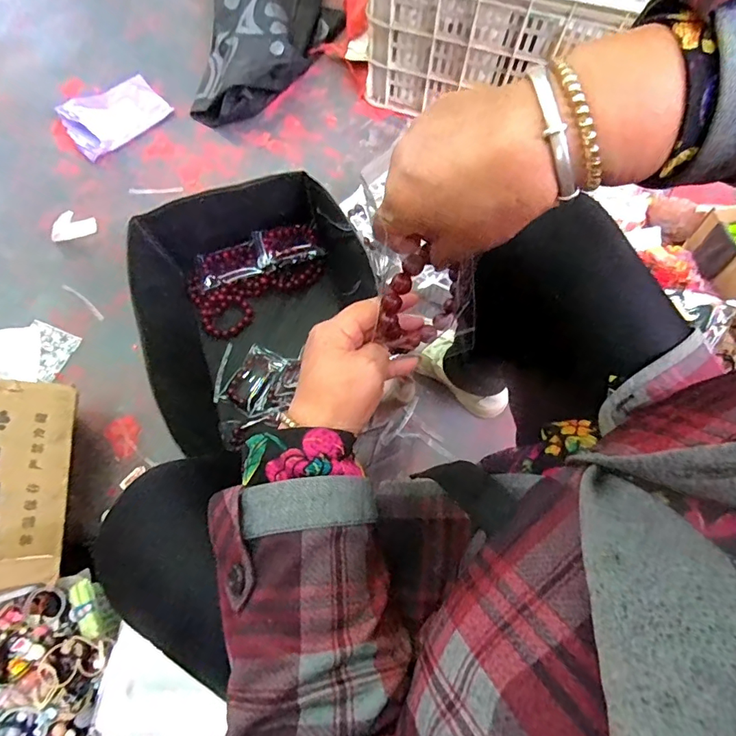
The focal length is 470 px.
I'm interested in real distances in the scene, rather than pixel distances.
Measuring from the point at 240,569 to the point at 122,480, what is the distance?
0.598 m

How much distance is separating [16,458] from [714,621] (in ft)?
2.469

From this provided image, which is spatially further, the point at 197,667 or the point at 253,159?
the point at 253,159

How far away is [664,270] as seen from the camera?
0.846m

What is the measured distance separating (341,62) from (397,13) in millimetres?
266

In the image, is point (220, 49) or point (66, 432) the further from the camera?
point (220, 49)

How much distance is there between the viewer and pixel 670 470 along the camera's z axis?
0.198 m

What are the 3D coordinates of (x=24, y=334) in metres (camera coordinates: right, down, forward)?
(-0.618, -0.060, 0.842)

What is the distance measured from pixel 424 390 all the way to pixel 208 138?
0.723 m

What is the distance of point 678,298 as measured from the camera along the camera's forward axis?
84.4 cm

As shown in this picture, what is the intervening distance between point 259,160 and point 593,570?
1012 millimetres

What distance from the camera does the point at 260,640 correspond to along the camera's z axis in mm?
255

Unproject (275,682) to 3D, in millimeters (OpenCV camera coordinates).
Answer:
(-48, 162, 241)

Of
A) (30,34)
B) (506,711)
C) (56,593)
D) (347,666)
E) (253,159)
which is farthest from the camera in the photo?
(30,34)

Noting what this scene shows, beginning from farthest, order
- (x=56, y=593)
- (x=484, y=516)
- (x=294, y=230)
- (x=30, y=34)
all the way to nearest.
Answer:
(x=30, y=34) → (x=294, y=230) → (x=56, y=593) → (x=484, y=516)

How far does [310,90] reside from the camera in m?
1.047

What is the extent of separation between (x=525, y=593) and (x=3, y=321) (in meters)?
0.998

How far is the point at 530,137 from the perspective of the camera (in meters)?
0.199

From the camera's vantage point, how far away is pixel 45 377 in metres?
0.815

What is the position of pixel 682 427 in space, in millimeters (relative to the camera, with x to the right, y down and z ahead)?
(159, 30, 236)

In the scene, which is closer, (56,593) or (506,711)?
(506,711)

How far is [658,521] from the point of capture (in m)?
0.185

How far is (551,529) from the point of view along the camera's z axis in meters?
0.226
